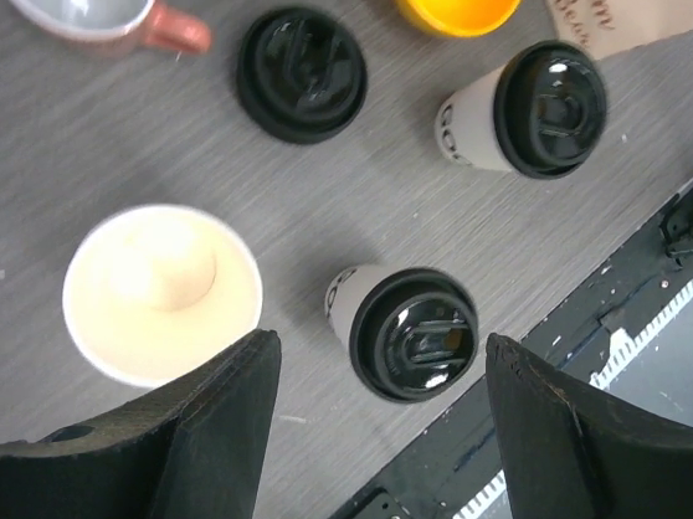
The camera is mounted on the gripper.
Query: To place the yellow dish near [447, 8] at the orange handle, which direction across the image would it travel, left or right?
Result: left
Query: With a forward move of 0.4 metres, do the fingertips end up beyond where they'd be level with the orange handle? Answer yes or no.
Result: yes
